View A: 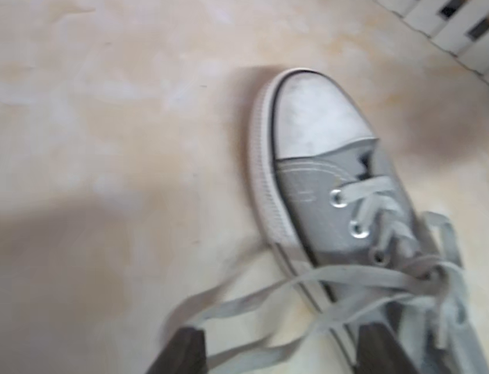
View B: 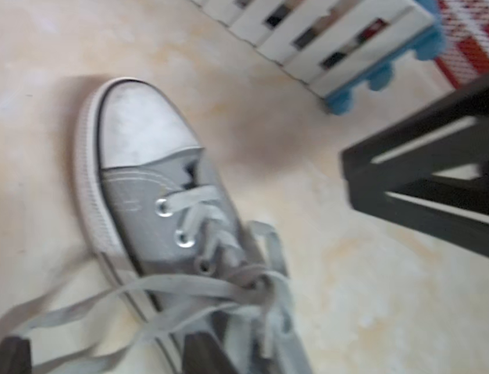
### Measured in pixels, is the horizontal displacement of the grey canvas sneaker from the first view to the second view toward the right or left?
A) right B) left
B) left

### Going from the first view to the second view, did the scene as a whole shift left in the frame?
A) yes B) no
A) yes

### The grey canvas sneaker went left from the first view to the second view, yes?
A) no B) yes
B) yes

